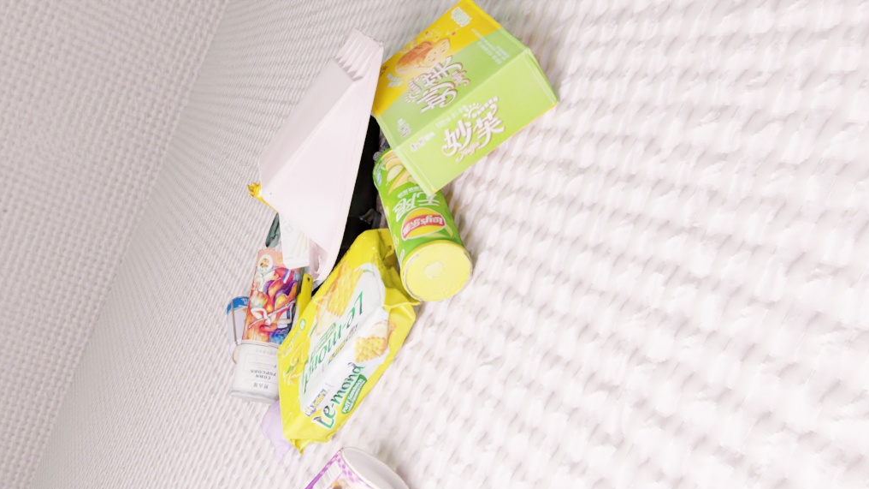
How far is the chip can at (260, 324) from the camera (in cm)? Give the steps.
Opposite edges: (275, 248), (244, 398)
True span parallel to the image plane ≈ 21.9 cm
Span in the image = sqrt((275 - 244)^2 + (398 - 248)^2) = 153 px
Focal length ≈ 780 px
Distance from the camera = focal length * true span / span in the image = 780 * 21.9 / 153 = 111.6 cm
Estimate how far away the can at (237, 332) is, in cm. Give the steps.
Opposite edges: (241, 296), (232, 362)
True span parallel to the image plane ≈ 10.8 cm
Span in the image = sqrt((241 - 232)^2 + (362 - 296)^2) = 67 px
Distance from the camera = focal length * true span / span in the image = 780 * 10.8 / 67 = 125.7 cm
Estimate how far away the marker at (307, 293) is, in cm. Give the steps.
Opposite edges: (309, 273), (299, 312)
True span parallel to the image plane ≈ 5.9 cm
Span in the image = sqrt((309 - 299)^2 + (312 - 273)^2) = 40 px
Distance from the camera = focal length * true span / span in the image = 780 * 5.9 / 40 = 115.0 cm
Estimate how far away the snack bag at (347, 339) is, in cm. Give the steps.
Opposite edges: (386, 229), (299, 450)
True span parallel to the image plane ≈ 27.4 cm
Span in the image = sqrt((386 - 299)^2 + (450 - 229)^2) = 238 px
Distance from the camera = focal length * true span / span in the image = 780 * 27.4 / 238 = 89.8 cm
